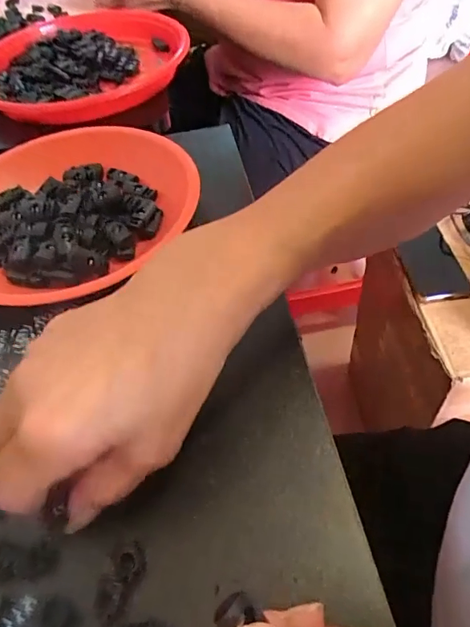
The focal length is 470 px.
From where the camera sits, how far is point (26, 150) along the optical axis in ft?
1.34

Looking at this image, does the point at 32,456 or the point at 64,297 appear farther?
the point at 64,297

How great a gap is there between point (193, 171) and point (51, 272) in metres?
0.12

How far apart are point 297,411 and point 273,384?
0.02 metres

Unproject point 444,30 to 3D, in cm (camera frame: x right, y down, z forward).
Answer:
(90.1, -121.6, 196.9)

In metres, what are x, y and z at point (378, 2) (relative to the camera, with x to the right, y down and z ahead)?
(0.181, -0.394, 0.582)

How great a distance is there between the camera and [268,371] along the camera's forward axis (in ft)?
0.87

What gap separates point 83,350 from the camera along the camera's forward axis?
0.611 ft

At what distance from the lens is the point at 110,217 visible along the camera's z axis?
1.123 feet

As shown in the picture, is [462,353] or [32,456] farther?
[462,353]

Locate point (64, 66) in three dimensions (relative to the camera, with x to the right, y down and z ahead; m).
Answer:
(-0.192, -0.279, 0.532)

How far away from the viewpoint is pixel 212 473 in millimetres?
240

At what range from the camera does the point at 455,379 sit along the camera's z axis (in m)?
0.54

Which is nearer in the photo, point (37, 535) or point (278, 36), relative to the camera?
point (37, 535)

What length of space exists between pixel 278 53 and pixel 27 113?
1.111 feet

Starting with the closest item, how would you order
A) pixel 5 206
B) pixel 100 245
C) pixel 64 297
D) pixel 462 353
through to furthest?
pixel 64 297 → pixel 100 245 → pixel 5 206 → pixel 462 353

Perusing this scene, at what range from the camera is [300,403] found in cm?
25.8

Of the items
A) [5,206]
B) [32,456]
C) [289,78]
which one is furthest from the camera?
[289,78]

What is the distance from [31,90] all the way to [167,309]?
0.45 metres

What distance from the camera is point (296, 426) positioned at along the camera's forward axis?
25.3 cm

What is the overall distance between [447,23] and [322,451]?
7.441 ft

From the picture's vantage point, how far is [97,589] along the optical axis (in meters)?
0.21

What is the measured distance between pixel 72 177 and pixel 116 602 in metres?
0.32
